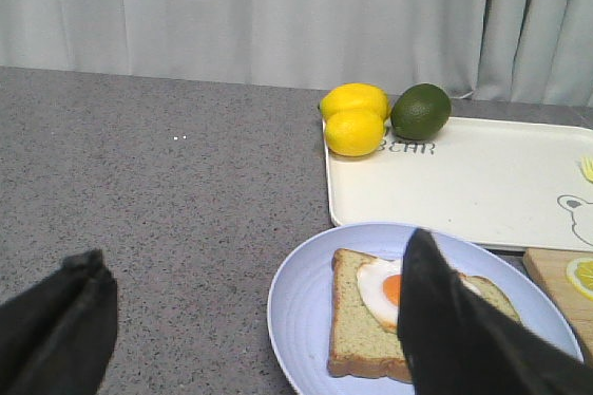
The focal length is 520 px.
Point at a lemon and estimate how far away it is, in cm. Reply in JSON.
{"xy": [355, 131], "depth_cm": 59.4}
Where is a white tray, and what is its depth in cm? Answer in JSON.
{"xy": [497, 184], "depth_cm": 59.4}
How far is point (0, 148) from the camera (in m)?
0.604
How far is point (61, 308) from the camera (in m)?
0.085
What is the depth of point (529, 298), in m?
0.414
